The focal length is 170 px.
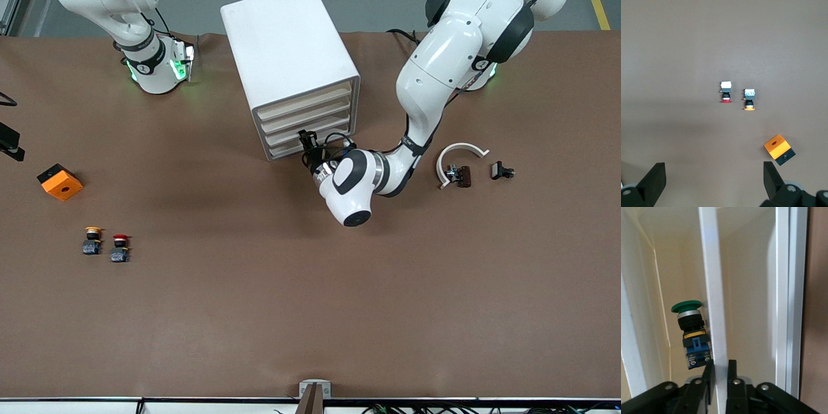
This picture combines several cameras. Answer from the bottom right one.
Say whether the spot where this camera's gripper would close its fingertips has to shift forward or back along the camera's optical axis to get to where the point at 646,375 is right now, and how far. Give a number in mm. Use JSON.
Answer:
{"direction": "back", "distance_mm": 27}

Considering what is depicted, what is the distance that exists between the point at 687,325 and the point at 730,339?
149mm

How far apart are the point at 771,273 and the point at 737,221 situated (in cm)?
9.2

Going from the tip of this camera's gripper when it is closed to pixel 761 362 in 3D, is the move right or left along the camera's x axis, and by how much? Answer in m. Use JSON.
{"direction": "right", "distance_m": 0.050}

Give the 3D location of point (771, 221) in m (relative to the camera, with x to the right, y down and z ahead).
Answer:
(0.044, -0.083, 0.154)

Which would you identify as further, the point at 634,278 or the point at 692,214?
the point at 692,214

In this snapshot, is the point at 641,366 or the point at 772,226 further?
the point at 772,226

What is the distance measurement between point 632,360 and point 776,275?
139 mm

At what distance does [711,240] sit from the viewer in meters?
0.117

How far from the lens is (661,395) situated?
4.13 inches

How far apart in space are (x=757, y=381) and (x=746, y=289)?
13.1cm

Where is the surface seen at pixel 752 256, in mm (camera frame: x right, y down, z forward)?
(34, -66, 202)

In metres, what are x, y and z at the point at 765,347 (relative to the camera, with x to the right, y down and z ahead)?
(0.049, 0.044, 0.197)

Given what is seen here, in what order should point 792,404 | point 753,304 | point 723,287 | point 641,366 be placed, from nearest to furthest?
point 792,404 → point 641,366 → point 753,304 → point 723,287

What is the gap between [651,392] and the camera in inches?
4.24

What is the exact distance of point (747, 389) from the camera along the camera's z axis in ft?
0.364

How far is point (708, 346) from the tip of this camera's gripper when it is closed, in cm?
3.2

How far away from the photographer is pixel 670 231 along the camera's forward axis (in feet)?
0.876

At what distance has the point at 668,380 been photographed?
11.44 inches

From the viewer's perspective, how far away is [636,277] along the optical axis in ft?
0.530

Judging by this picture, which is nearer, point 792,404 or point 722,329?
point 792,404

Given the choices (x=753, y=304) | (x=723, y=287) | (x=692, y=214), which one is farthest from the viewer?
(x=723, y=287)

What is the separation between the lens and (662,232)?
26.8 centimetres

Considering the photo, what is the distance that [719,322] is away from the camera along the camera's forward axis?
0.424 feet

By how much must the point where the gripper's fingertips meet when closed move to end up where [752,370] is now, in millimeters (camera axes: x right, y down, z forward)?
(44, 25, 79)

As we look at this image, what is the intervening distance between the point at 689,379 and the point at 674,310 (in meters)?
0.097

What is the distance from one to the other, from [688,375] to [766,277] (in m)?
0.265
